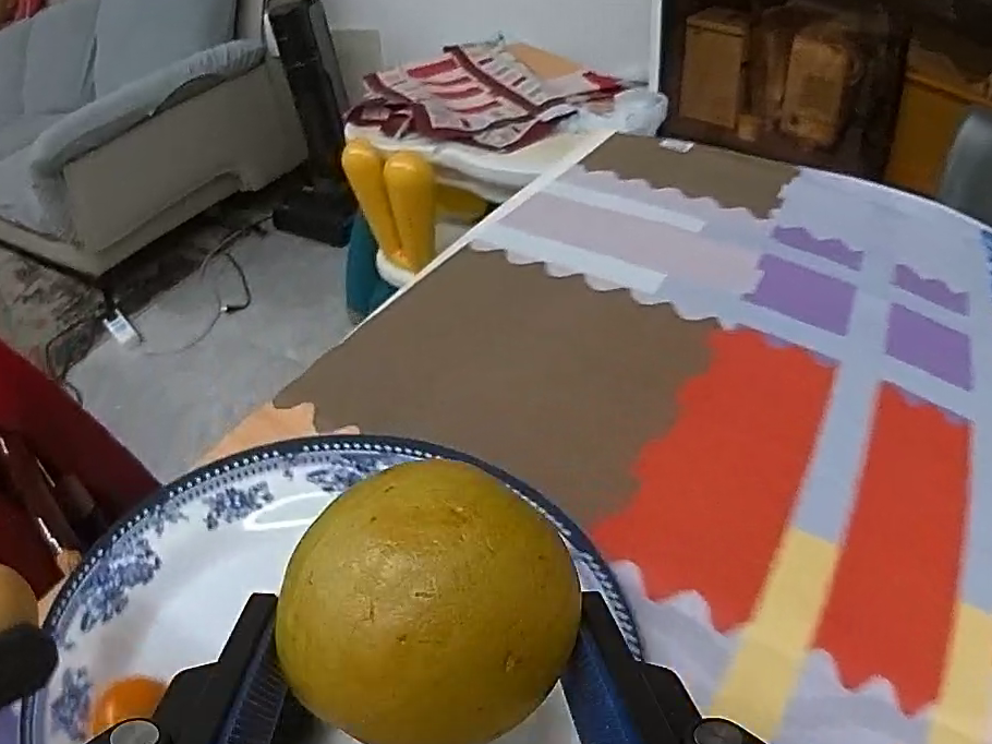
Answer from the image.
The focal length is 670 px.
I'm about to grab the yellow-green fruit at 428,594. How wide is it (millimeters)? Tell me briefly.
In reality, the yellow-green fruit at 428,594 is 47 millimeters wide.

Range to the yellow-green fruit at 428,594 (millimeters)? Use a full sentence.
The z-distance from the camera to the yellow-green fruit at 428,594 is 98 millimeters.

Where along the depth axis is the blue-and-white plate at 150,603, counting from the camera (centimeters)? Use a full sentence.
The z-distance from the camera to the blue-and-white plate at 150,603 is 23.9 centimeters.

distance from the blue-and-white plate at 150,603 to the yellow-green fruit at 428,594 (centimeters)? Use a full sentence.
As the crow flies, the blue-and-white plate at 150,603 to the yellow-green fruit at 428,594 is 18.1 centimeters.

